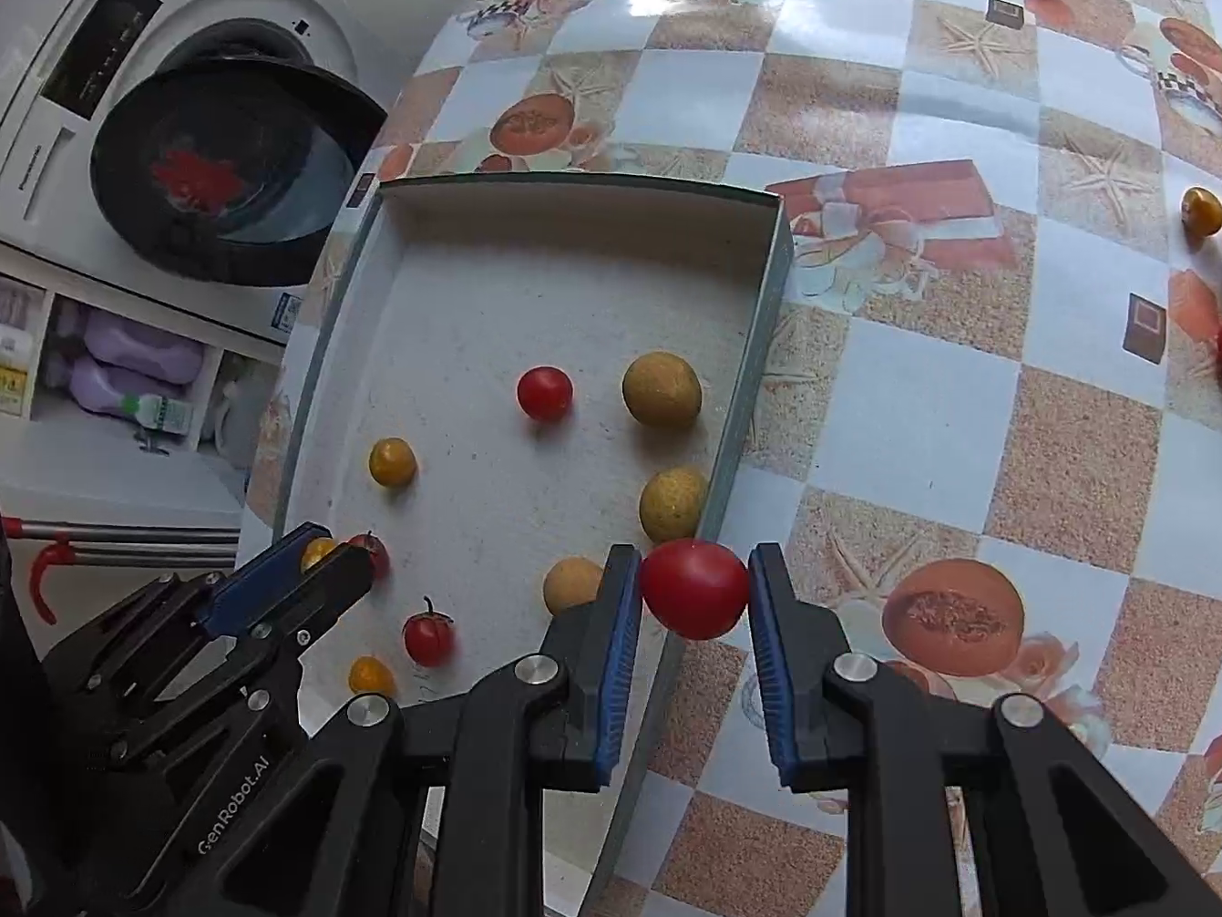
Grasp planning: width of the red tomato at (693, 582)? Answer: 0.9 inches.
